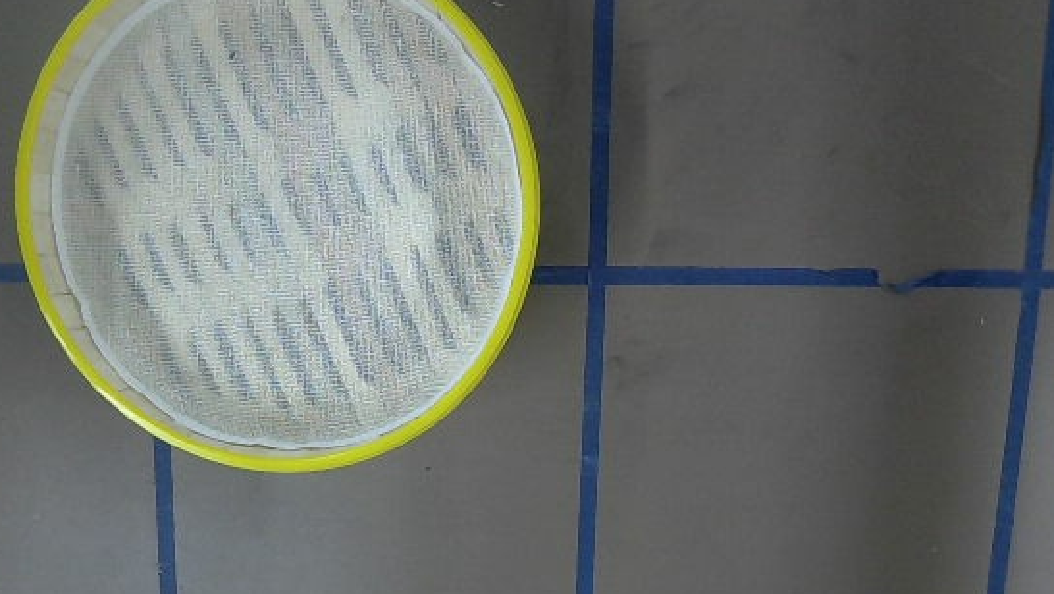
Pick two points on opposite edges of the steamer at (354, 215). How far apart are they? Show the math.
True span ≈ 22.6 cm
Opposite edges: (16, 215), (538, 215)
Apparent span = 538 - 16 = 522 px
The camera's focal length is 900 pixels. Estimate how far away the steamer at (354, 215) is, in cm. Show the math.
Distance = focal length * true span / apparent span = 900 * 22.6 / 522 = 39.0 cm
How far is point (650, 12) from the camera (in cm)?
46.3
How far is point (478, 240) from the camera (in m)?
0.40
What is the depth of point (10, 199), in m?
0.49
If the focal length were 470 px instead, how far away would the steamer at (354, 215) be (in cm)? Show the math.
Distance = focal length * true span / apparent span = 470 * 22.6 / 522 = 20.3 cm
